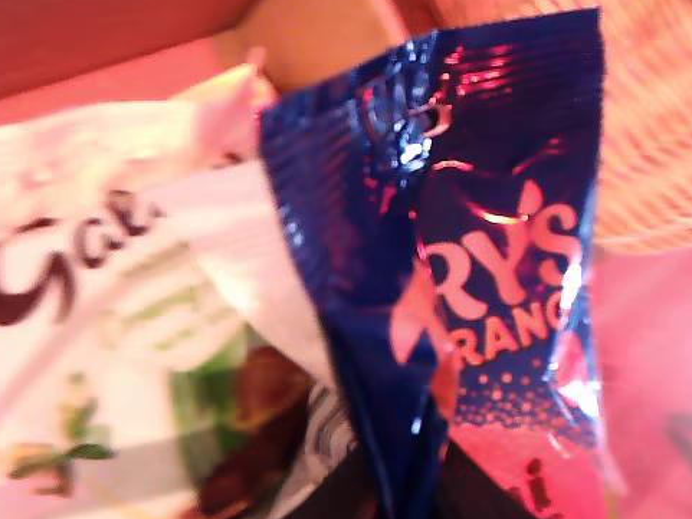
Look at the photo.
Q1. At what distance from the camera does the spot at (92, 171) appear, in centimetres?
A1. 18.9 centimetres.

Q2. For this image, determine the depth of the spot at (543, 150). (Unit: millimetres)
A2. 110 millimetres from the camera.

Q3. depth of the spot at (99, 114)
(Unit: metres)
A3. Estimated at 0.194 metres.

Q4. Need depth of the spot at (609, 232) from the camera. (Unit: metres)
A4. Roughly 0.266 metres from the viewpoint.

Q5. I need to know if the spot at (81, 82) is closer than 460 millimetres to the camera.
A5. yes

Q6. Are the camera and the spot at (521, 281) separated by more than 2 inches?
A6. yes

